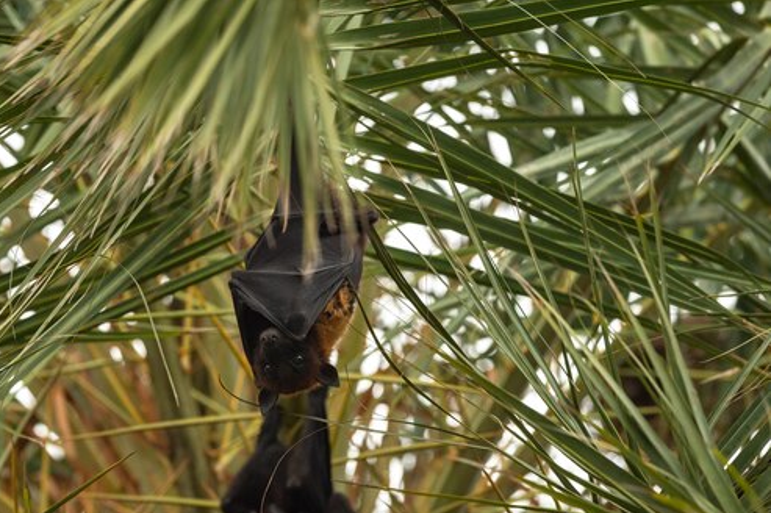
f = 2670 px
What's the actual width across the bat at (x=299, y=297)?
0.4 feet
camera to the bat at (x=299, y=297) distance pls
8.8 feet
